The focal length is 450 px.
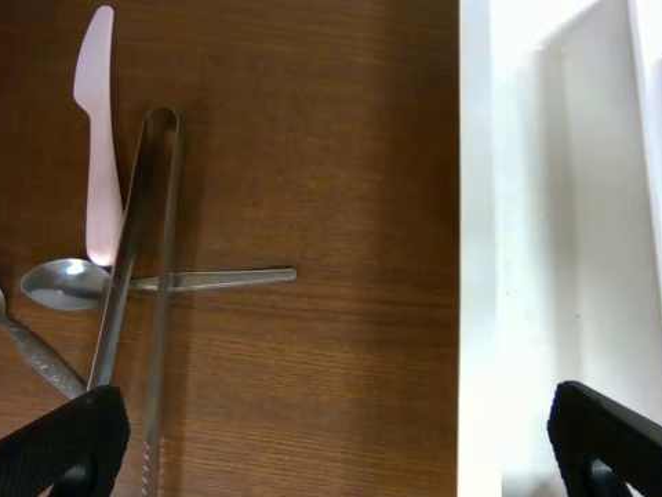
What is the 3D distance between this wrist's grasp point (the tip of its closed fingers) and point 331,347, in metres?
0.144

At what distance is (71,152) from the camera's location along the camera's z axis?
269mm

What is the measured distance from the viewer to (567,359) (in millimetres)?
233

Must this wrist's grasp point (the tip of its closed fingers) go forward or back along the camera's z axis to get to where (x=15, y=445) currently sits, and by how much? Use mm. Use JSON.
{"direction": "back", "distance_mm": 27}

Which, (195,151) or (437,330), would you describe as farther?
(195,151)

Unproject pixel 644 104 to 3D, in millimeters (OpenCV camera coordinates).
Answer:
(156, -72, 217)

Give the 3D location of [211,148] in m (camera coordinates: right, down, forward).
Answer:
(-0.071, -0.059, 0.268)

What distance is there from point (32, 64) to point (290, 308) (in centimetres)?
22.7

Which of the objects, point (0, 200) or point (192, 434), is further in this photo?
point (0, 200)

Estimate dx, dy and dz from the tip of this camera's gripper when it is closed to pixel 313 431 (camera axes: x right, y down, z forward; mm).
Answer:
(-10, 59, 132)

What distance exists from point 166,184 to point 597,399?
242 millimetres

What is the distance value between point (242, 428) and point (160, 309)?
0.250 feet

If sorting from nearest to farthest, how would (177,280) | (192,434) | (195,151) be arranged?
(192,434) → (177,280) → (195,151)

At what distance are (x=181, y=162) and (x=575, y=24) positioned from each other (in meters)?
0.247

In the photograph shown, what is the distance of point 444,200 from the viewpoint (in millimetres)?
258

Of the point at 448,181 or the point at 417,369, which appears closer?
the point at 417,369

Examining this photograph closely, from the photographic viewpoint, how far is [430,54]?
0.283 metres

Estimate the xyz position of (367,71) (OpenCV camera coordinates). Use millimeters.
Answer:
(23, -111, 281)

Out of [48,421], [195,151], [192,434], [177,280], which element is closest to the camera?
[48,421]

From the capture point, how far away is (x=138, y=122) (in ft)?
0.897

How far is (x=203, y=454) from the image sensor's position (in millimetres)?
225

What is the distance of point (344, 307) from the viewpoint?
9.57 inches

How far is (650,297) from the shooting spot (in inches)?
7.86

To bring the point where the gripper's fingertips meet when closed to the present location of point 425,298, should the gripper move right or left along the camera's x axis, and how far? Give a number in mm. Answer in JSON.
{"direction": "right", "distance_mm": 50}

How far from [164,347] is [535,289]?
0.203 metres

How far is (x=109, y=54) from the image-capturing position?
0.938 feet

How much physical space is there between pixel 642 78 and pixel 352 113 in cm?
15.4
